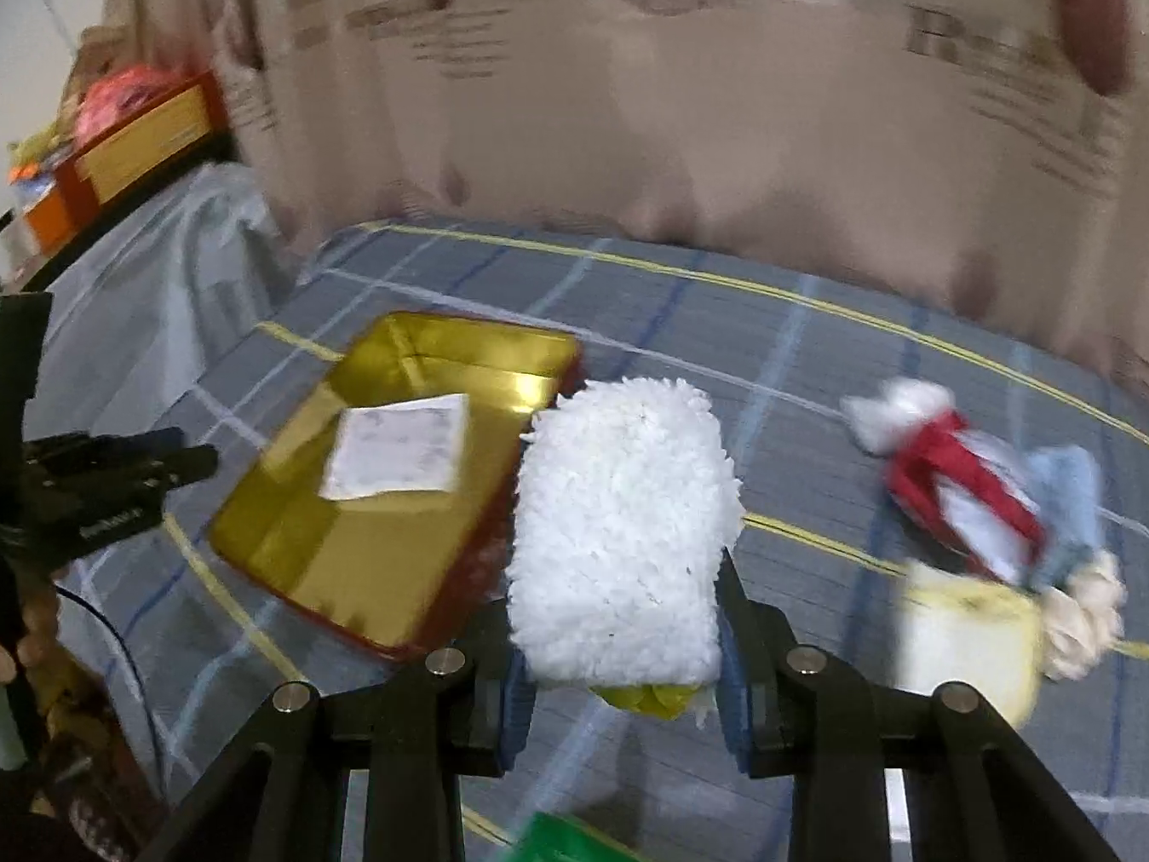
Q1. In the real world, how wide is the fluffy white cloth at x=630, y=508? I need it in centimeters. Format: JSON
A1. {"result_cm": 4.5}

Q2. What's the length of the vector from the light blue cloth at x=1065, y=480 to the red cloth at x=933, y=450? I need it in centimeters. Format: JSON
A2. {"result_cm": 12.0}

